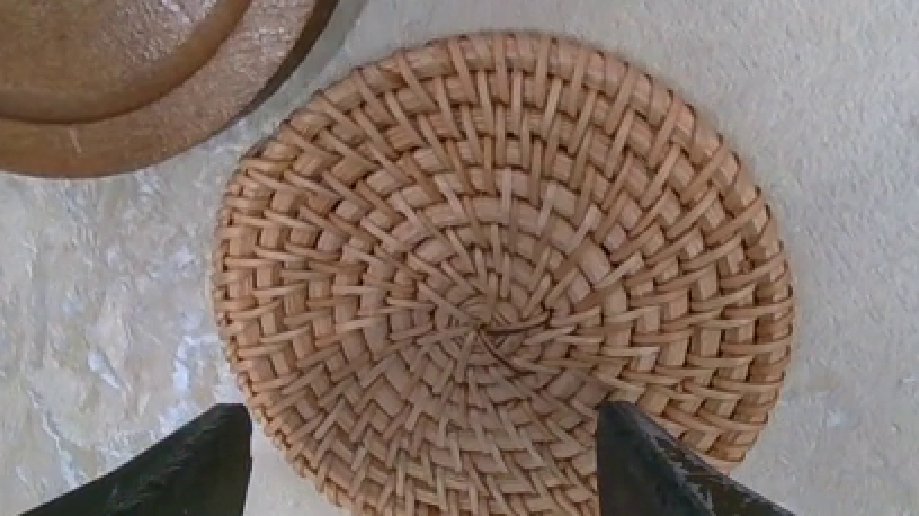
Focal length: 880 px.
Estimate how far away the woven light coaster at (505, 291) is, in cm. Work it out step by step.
Real size ≈ 9.5 cm
Opposite edges: (270, 437), (732, 151)
Size in the image = √((732 − 270)² + (437 − 151)²) = 543 px
Depth = focal length × real size / size in the image = 880 × 9.5 / 543 = 15.4 cm
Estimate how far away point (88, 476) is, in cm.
18.6
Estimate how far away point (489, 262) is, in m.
0.14
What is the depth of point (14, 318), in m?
0.17
